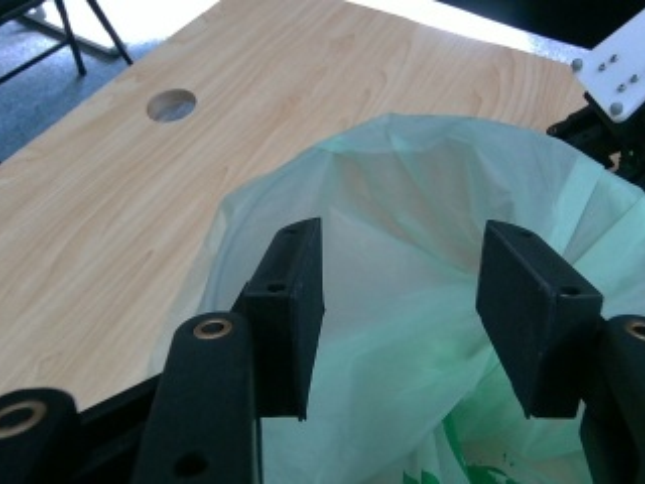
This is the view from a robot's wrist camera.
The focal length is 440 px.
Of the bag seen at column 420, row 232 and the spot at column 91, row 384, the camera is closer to the bag seen at column 420, row 232.
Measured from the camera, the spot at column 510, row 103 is 16.4 inches away.
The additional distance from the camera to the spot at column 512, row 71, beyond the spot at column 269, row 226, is 10.8 inches.
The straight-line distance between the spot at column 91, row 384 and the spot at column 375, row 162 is 9.8 inches.
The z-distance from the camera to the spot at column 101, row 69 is 59.8 inches.
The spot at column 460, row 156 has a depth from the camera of 6.6 inches.
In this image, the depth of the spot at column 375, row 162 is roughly 7.0 inches.
